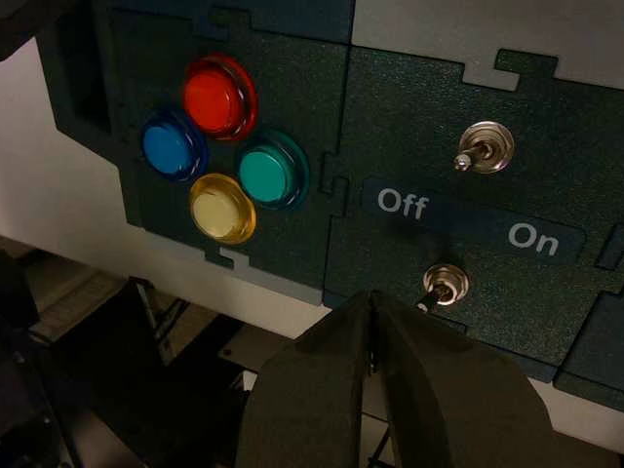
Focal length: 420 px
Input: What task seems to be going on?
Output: The gripper seems to be flipping a toggle switch on a dark panel.
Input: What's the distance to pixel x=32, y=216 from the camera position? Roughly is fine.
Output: Depth: 16 in.
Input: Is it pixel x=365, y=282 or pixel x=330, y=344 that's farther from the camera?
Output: Pixel x=365, y=282 sits farther back.
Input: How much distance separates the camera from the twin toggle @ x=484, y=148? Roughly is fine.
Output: 5 in or so.
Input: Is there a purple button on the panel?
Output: No, there isn't.
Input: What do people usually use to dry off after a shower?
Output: A towel.
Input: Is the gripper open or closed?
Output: Closed, or nearly so.
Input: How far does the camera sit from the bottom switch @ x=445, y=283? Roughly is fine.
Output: Close to 6 in.
